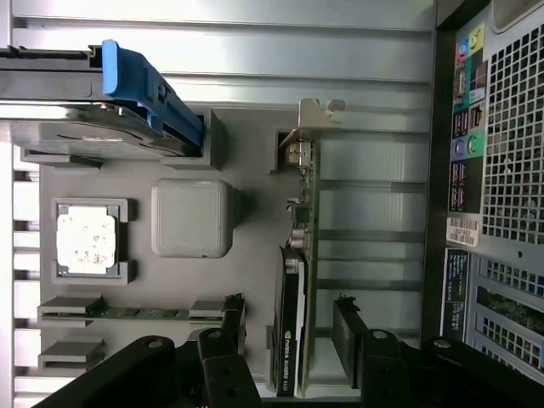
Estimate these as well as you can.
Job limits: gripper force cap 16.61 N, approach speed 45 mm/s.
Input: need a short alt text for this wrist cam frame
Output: A black gripper over computer parts held in a grey fixture on a ribbed metal surface.
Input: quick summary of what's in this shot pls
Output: A grey fixture holds computer parts including a drive-like unit, a square chip and an upright card, with a black gripper in front and a PC case at the right.
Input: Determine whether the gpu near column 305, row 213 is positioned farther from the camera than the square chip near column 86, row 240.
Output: No.
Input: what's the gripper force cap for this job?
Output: The gripper force cap is 16.61 N.
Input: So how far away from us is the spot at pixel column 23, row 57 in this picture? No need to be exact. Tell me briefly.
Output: It's roughly 11 centimeters from the lens.
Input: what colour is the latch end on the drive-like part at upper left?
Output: Blue
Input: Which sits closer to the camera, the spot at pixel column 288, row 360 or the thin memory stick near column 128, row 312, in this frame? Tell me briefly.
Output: Going with the spot at pixel column 288, row 360.
